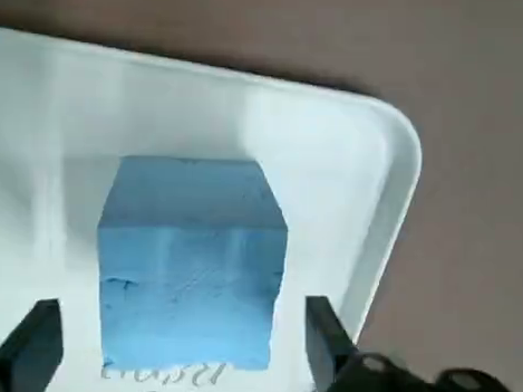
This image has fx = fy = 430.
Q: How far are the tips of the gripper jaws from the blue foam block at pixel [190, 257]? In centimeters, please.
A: 1.7
